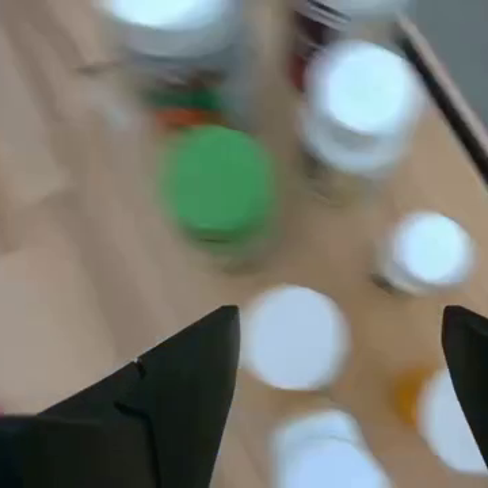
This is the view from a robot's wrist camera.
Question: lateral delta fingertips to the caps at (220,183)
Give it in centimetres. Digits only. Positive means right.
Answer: -4.4

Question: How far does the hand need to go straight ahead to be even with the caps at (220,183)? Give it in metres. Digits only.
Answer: 0.074

